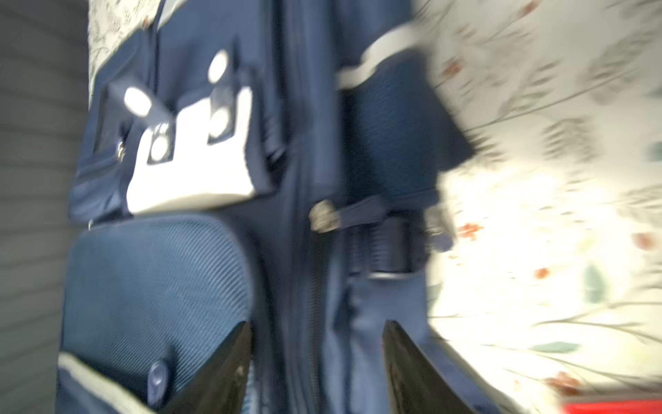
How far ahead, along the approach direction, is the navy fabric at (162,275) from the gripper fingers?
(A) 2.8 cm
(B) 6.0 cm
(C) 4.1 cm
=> C
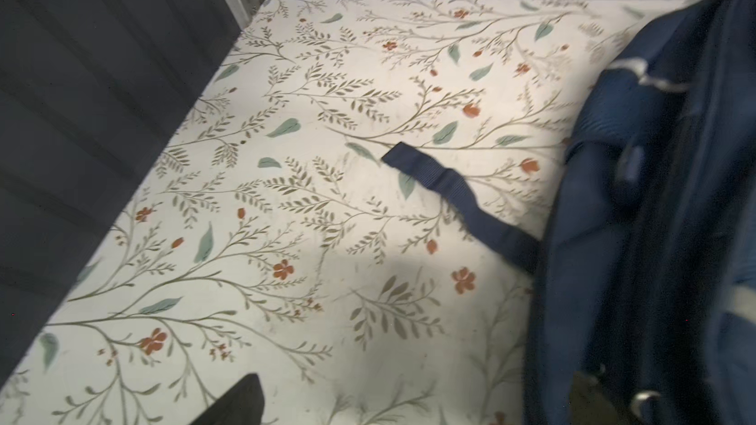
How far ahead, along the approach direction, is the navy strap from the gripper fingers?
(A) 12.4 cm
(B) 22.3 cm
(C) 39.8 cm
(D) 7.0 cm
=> A
